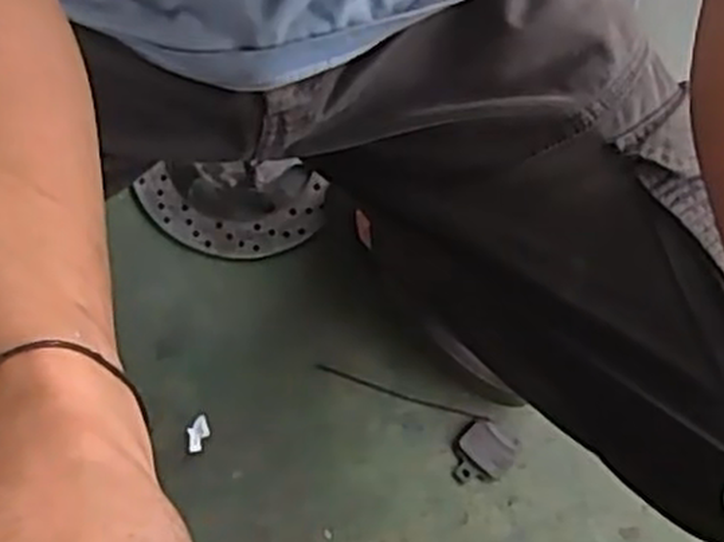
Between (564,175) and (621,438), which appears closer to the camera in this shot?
(564,175)

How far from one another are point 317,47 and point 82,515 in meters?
0.33

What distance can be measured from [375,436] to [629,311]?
41.8 centimetres

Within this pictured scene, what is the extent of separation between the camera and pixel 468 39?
0.47 meters

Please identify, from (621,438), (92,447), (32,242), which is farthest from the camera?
(621,438)

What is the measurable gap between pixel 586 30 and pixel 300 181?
1.413 ft

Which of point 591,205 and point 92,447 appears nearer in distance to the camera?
point 92,447

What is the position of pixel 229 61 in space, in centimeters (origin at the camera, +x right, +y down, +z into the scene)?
(-6.2, -9.9, 42.8)

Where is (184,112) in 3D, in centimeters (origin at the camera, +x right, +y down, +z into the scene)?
(-9.0, -8.0, 46.1)

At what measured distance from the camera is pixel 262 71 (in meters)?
0.43

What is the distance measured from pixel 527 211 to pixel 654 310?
3.13 inches

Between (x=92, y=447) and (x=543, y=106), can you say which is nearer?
(x=92, y=447)

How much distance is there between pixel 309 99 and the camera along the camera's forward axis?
456 mm

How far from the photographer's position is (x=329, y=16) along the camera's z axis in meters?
0.44

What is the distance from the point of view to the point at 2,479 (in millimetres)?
156

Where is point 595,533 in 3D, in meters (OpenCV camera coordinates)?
(0.201, 0.226, 0.786)

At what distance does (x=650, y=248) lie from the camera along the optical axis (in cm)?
44.2

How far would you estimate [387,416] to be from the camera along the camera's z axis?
2.727ft

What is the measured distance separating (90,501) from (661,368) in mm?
347

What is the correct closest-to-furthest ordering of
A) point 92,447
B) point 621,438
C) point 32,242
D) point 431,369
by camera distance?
point 92,447 < point 32,242 < point 621,438 < point 431,369

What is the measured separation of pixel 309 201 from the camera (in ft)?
2.81

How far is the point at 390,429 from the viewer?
32.59 inches

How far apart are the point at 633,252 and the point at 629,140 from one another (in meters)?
0.06
